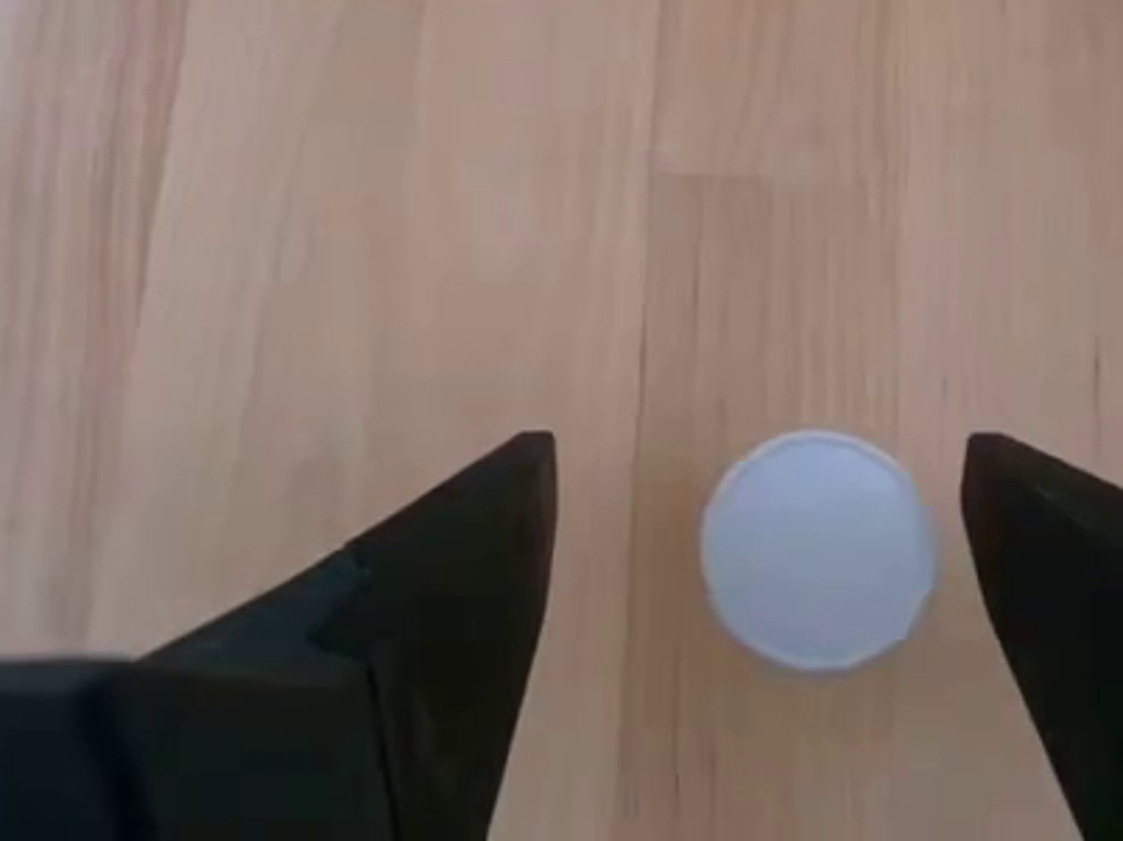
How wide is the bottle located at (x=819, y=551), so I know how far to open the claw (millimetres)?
About 25 millimetres across.
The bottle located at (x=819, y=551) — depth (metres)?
It's about 0.098 metres away.
